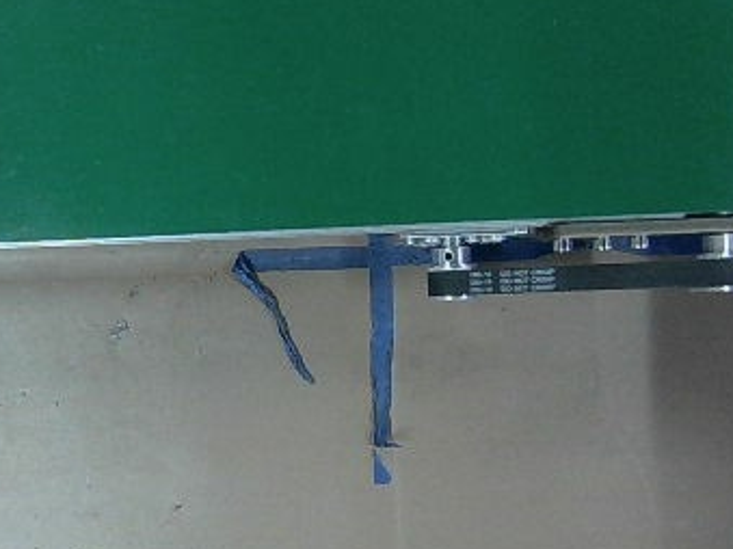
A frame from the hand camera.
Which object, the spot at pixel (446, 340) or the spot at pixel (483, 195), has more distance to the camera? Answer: spot at pixel (446, 340)
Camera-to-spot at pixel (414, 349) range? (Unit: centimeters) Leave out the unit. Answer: 45.5
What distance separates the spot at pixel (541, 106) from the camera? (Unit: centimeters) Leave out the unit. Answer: 39.0
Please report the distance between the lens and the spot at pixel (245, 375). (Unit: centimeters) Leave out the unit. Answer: 45.0
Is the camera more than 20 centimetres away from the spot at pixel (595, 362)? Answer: yes
